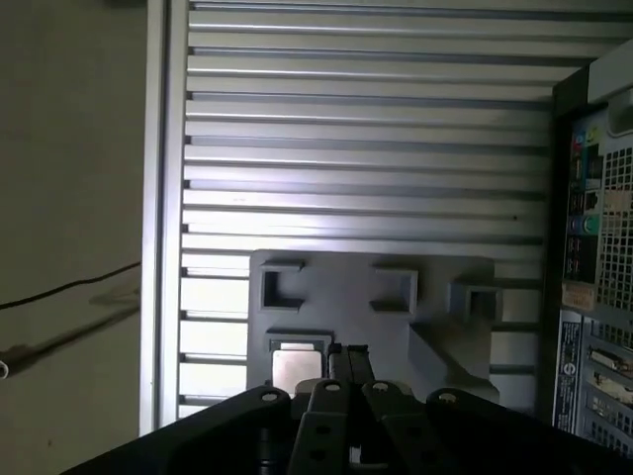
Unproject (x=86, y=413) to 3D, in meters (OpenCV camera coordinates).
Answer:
(-0.730, 0.540, 1.223)

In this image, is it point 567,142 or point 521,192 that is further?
point 521,192

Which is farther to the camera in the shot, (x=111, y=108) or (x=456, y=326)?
(x=111, y=108)

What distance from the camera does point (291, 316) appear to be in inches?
13.71

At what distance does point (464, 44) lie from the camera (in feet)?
1.123

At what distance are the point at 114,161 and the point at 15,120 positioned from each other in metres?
0.331

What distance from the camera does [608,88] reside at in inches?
10.54

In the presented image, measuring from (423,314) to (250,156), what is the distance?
20.9cm

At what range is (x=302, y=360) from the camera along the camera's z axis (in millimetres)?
335

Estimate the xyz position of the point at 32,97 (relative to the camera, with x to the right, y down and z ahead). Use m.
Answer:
(-0.872, -0.443, 1.182)

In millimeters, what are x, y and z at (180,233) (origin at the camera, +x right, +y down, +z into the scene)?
(-125, -8, 356)

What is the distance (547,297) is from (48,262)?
1.341 m

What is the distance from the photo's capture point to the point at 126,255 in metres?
1.192

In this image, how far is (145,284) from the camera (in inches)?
14.01

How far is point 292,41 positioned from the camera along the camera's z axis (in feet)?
1.132

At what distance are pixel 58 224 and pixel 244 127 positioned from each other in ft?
3.660

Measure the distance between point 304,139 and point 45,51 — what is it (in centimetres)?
126.1

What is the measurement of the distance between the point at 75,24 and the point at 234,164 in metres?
1.209

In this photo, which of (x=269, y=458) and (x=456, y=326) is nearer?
(x=269, y=458)

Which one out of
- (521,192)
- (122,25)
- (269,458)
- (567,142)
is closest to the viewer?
(269,458)

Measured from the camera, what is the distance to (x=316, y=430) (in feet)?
0.283

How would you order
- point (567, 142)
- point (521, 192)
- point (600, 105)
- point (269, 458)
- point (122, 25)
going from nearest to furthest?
point (269, 458) → point (600, 105) → point (567, 142) → point (521, 192) → point (122, 25)

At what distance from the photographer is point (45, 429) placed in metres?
1.231
